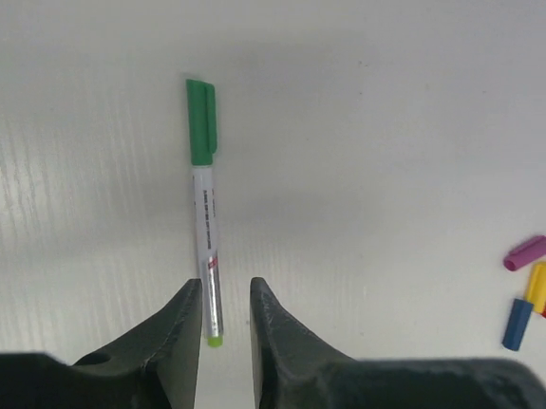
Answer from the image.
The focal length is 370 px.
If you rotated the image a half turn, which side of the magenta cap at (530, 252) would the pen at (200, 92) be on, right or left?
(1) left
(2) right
(2)
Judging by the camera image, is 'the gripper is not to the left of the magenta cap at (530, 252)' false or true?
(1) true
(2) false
(2)
